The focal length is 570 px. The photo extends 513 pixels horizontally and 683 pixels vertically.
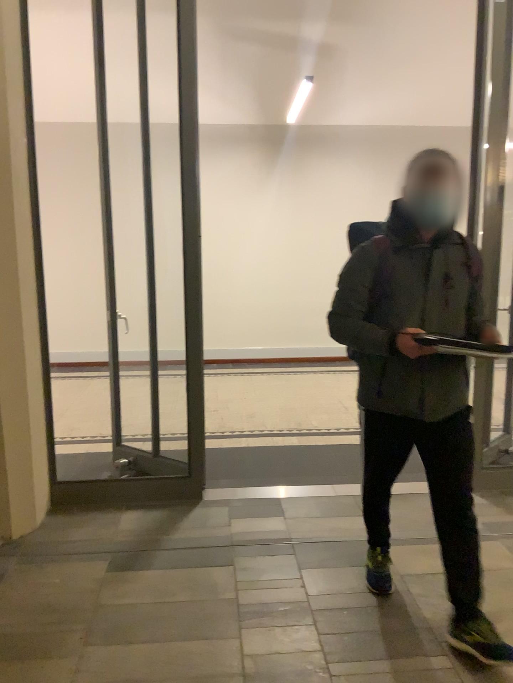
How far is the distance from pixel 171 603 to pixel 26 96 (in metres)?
2.52

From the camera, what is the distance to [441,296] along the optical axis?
219 centimetres

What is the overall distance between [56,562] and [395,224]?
7.16 ft

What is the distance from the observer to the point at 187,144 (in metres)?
3.25

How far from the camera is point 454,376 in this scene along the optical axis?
7.32 feet

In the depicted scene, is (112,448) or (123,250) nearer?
(112,448)

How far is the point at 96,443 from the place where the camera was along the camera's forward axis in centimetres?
434

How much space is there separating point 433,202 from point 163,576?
198 centimetres

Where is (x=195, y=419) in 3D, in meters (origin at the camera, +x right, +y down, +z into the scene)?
(-0.36, 0.51, 3.39)

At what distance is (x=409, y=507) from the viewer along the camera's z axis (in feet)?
10.6

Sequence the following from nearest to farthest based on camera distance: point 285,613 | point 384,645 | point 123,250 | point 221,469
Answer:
point 384,645
point 285,613
point 221,469
point 123,250

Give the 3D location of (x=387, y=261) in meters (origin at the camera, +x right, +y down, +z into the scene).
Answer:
(0.50, -0.28, 2.16)

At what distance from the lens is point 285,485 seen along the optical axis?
3.60 meters

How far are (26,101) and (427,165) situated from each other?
2040 millimetres

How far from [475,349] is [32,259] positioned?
7.44ft

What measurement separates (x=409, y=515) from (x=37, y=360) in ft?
7.22

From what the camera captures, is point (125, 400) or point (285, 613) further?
point (125, 400)

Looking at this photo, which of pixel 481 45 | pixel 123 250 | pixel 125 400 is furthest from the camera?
pixel 123 250

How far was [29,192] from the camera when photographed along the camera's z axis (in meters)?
2.97

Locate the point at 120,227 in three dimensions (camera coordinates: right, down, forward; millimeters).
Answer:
(-1107, -879, 4664)

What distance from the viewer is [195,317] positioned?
332cm

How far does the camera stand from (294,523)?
310 cm

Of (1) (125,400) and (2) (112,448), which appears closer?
(2) (112,448)
